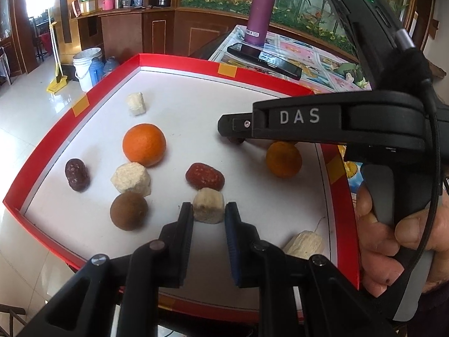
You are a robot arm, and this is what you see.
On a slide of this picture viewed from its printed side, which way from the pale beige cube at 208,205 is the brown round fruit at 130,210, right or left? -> left
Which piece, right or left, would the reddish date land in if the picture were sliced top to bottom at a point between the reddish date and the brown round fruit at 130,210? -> right
